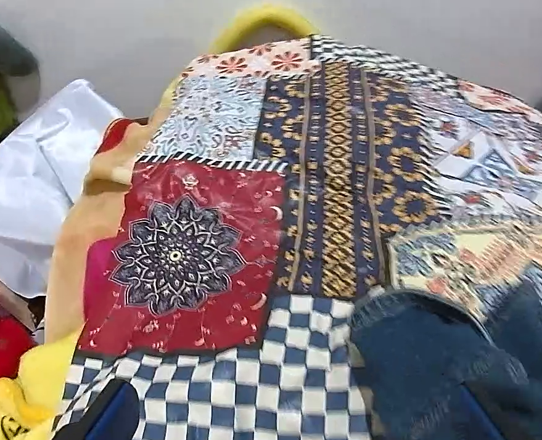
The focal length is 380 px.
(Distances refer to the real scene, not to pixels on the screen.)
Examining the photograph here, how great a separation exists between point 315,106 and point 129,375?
0.342 m

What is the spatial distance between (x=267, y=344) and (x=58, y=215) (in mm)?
428

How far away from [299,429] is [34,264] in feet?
1.403

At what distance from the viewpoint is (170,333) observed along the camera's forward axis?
0.271m

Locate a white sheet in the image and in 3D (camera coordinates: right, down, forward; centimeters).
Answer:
[28,195], at (-38.1, -5.3, 50.8)

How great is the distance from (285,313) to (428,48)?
124.1 centimetres

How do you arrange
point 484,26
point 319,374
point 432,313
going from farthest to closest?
point 484,26 > point 319,374 > point 432,313

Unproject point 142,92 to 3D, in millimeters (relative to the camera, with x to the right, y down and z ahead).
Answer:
(-471, -481, 1294)

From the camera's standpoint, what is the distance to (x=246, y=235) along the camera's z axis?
13.78 inches

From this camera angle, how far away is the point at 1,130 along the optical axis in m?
1.136

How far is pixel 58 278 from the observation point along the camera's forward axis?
0.326 meters

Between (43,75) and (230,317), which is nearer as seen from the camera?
(230,317)

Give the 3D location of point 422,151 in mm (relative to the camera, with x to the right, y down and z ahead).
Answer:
(166, -80, 396)

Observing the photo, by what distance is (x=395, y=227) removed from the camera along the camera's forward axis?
1.089 ft

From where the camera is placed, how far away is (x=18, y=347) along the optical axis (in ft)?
1.060

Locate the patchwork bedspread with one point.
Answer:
(231, 423)

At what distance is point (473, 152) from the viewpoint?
16.26 inches

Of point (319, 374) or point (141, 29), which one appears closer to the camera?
point (319, 374)

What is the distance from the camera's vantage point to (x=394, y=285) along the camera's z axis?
10.03 inches
